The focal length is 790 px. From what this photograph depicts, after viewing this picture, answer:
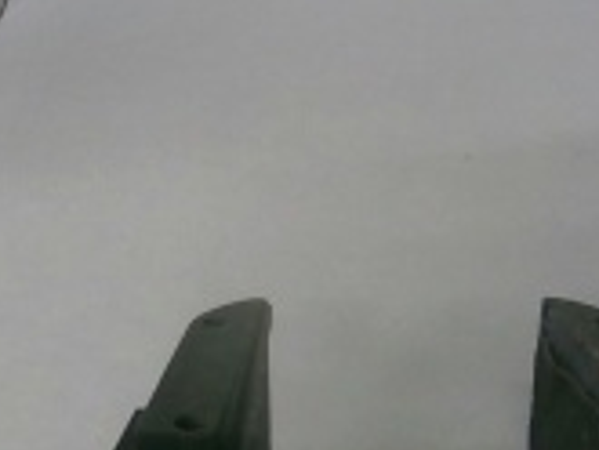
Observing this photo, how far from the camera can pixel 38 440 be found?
0.487 ft

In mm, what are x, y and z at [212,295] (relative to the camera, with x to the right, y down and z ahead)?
(-16, 14, 151)

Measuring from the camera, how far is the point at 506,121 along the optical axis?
0.479 feet

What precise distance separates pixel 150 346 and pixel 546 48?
9.4 cm

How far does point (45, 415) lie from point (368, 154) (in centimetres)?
8.0

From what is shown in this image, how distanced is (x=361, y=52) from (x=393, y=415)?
0.085 meters

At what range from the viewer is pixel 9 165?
0.206m

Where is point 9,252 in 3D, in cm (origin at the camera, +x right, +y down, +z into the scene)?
(-6.7, 0.7, 18.6)

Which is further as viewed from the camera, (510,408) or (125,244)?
(125,244)

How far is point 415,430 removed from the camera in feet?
0.387

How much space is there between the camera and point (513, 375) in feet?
0.382

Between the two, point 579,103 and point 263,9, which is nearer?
point 579,103

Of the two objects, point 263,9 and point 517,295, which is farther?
point 263,9

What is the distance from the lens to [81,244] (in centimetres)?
17.6

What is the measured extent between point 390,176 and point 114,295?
61mm

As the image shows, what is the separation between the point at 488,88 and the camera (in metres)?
0.152

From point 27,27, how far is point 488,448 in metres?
0.194

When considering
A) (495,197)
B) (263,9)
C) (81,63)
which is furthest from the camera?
(81,63)

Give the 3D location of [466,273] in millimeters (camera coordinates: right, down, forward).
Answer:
(28, 8, 130)

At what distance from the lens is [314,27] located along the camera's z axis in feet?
0.609

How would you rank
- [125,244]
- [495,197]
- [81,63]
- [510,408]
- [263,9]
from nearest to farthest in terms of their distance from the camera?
[510,408], [495,197], [125,244], [263,9], [81,63]

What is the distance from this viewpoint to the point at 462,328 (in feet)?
0.410

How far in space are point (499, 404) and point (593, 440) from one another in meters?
0.045
